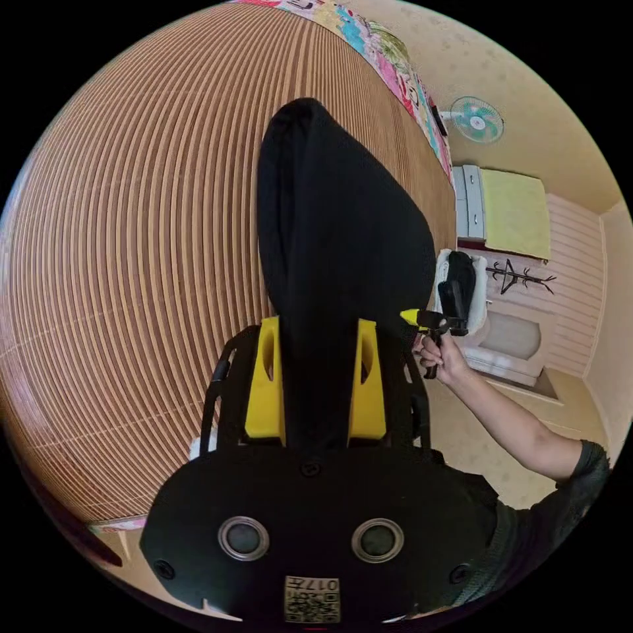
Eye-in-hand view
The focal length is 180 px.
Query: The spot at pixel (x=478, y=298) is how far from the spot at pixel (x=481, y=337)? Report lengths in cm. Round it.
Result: 193 centimeters
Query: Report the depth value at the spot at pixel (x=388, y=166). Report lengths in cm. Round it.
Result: 25 centimeters.
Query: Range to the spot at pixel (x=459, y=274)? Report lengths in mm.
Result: It's about 560 millimeters away.
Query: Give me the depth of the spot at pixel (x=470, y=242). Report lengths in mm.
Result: The spot at pixel (x=470, y=242) sits about 1460 millimeters away.
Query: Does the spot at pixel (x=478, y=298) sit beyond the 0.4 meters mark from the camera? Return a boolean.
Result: true
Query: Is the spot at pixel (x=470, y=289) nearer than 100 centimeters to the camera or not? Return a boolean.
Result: true
